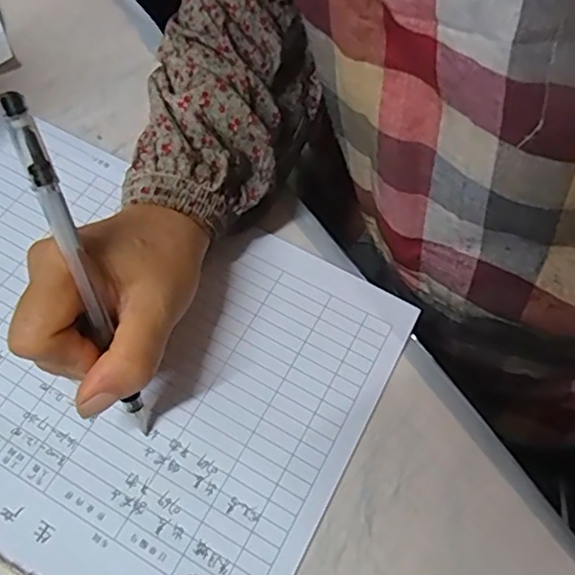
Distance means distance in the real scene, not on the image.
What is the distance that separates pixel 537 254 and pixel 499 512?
0.12 meters

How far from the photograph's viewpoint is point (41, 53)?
39.5cm

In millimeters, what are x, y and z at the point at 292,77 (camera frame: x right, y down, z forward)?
(2, -120, 347)

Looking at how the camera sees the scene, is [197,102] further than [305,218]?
No

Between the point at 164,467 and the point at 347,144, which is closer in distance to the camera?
the point at 164,467

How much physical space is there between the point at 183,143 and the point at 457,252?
0.494ft

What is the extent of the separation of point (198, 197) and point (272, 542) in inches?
6.43

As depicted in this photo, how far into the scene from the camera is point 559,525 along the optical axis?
291 mm

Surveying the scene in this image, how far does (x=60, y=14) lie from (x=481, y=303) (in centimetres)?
34.1

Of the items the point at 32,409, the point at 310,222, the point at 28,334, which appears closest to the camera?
the point at 28,334

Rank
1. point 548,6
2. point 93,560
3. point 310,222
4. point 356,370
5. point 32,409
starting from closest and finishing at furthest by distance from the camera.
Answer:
point 548,6, point 93,560, point 32,409, point 356,370, point 310,222

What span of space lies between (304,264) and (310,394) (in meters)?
0.08

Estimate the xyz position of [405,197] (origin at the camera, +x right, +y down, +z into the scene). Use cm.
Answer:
(5.8, -4.5, 30.9)

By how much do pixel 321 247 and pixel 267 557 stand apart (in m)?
0.17

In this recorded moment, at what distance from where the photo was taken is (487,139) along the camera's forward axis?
246 millimetres

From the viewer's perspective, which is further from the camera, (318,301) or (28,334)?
(318,301)

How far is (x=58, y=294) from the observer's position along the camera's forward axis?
23.2cm

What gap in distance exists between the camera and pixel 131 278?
0.26 metres

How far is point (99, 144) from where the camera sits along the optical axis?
14.50 inches

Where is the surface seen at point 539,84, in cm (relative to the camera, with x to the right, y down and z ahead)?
(8.4, -6.8, 21.3)

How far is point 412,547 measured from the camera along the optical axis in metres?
0.28

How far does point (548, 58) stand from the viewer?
20.6cm

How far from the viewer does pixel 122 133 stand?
0.37 meters
